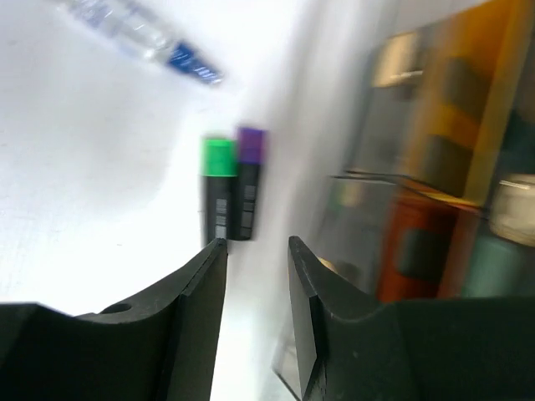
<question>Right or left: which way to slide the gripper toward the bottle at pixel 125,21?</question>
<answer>left</answer>
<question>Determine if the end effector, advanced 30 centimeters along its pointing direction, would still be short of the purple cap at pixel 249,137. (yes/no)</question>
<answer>no</answer>
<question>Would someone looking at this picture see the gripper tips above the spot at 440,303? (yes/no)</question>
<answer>yes</answer>
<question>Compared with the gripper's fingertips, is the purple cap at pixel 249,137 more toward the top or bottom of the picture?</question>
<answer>top</answer>
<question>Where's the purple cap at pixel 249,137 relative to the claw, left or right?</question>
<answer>left</answer>
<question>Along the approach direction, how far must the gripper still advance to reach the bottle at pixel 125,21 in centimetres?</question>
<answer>19.0 centimeters</answer>
